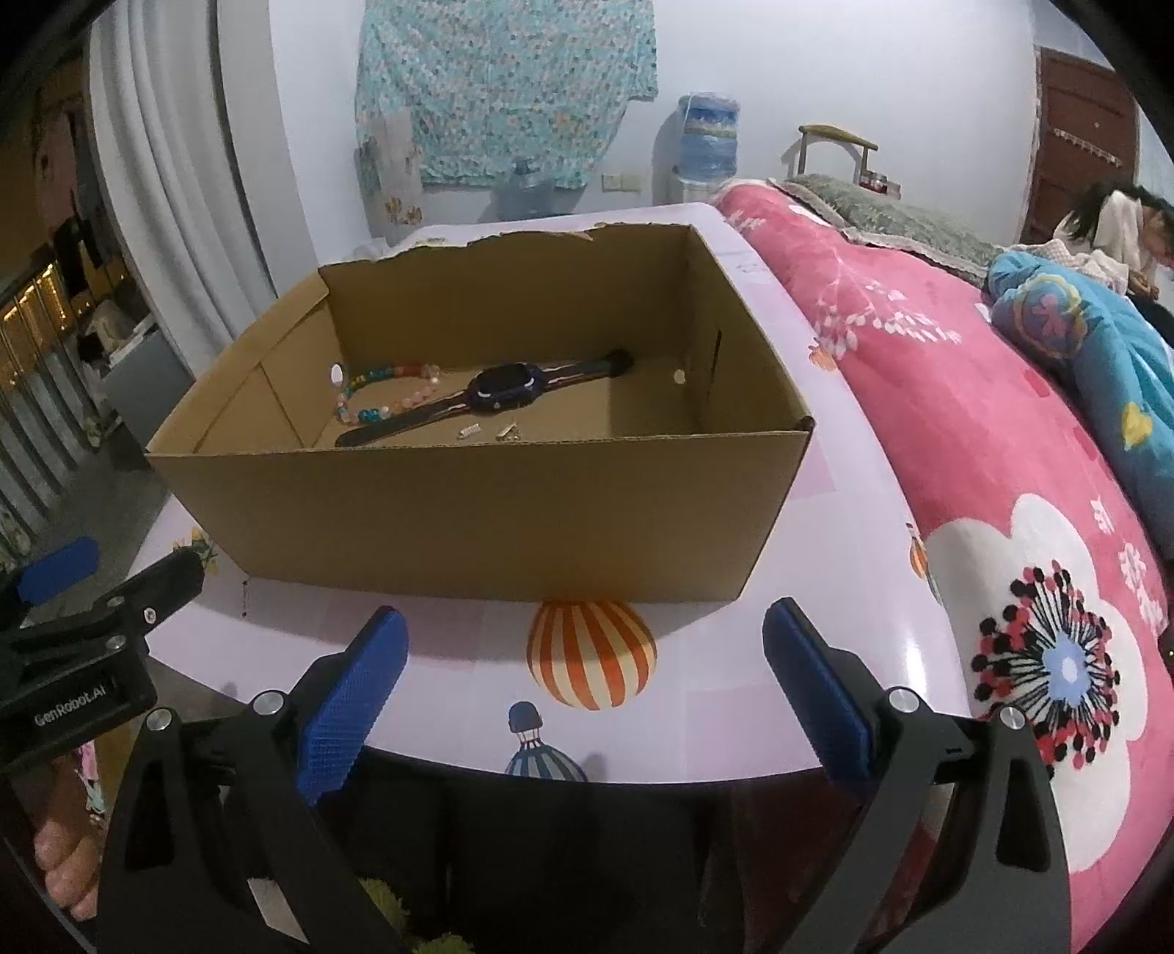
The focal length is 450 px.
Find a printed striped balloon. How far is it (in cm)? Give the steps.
Pixel: (593, 654)
Edges: (527, 656), (656, 656)
Size in pixels = 656 - 527 = 129 px
Physical size: about 6.0 cm
Distance = focal length * physical size / size in pixels = 450 * 6.0 / 129 = 20.9 cm
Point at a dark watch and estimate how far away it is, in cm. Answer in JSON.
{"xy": [507, 385], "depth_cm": 31.2}
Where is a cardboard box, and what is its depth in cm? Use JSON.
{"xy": [646, 488], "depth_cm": 14.6}
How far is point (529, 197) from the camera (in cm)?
167.1
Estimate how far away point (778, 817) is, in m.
0.138
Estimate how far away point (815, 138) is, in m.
1.386
